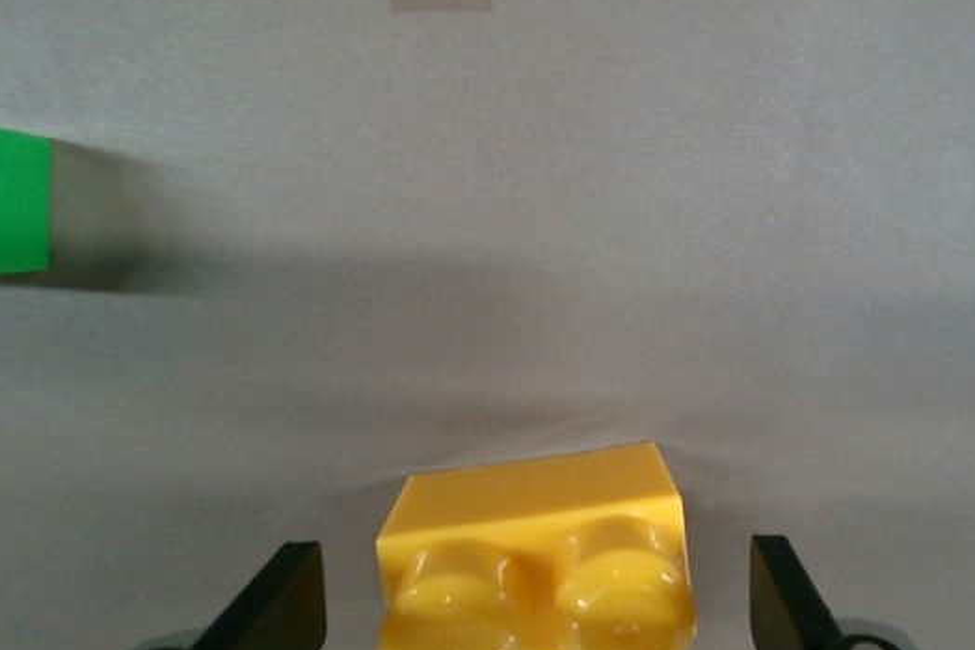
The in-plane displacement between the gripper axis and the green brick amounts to 11.3 cm left and 8.9 cm up.
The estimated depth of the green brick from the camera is 15.5 cm.
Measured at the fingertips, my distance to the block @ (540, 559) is 2.1 cm.
